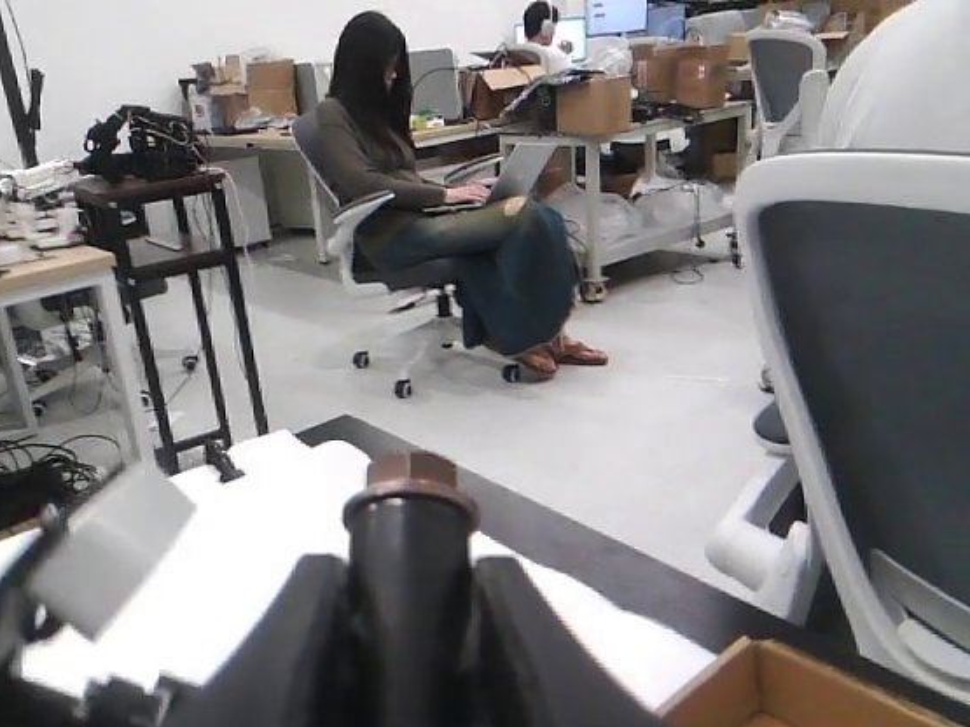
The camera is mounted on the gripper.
Which is nearer to us in this shot, the sleeve located at (346,165) or the cardboard box located at (703,65)?
=> sleeve
Do you know how wide the cardboard box located at (703,65) is in metres?
=> 0.21
